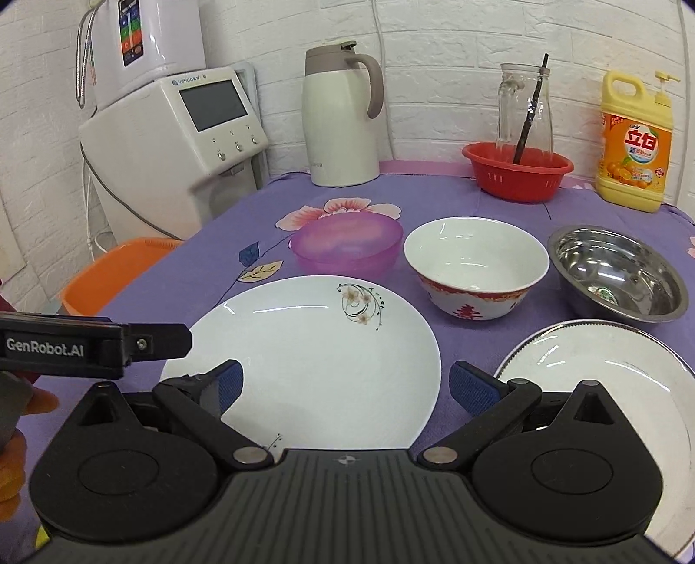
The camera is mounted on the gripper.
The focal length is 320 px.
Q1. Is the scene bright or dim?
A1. The scene is brightly lit.

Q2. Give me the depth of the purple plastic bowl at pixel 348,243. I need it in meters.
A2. 0.326

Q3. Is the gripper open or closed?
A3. The gripper is open, with a wide gap between its jaws.

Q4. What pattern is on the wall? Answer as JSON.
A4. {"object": "wall", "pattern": "brick"}

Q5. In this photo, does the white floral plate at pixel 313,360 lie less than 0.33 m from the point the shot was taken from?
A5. yes

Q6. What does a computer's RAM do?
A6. RAM temporarily holds the data and programs a computer is currently using.

